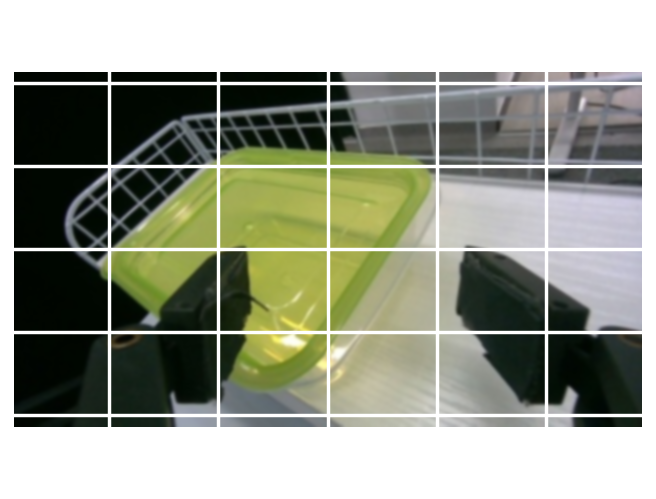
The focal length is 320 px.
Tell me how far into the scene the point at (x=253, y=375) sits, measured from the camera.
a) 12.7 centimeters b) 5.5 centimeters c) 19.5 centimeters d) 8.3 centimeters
d)
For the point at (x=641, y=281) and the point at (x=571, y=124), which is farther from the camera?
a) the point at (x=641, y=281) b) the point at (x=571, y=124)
b)
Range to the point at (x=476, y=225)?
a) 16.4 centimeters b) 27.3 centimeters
a)
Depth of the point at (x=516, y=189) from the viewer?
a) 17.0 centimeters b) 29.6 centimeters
a)
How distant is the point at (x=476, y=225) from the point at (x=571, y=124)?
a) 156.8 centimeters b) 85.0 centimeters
a)
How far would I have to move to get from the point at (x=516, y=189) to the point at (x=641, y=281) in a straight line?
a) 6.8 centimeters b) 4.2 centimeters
a)
